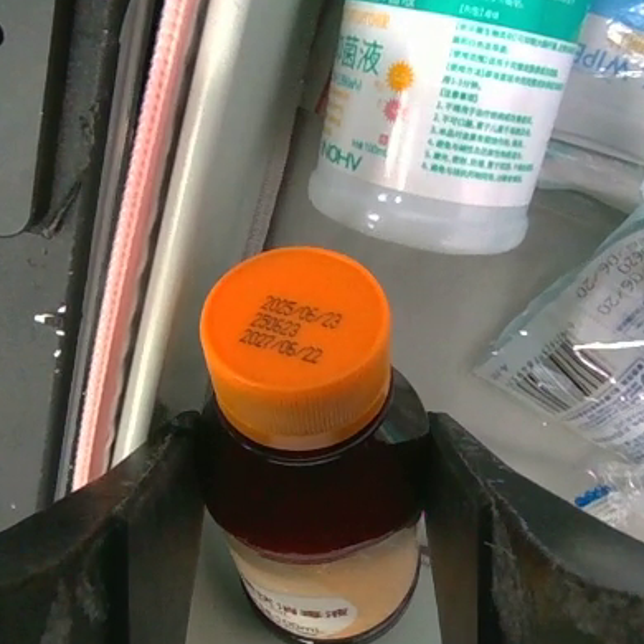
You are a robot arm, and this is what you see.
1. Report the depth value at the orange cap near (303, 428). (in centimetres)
about 10.8 cm
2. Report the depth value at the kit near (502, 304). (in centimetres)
about 18.7 cm
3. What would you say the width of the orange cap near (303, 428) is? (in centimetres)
about 2.7 cm
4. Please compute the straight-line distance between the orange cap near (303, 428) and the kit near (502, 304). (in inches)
about 3.8 in
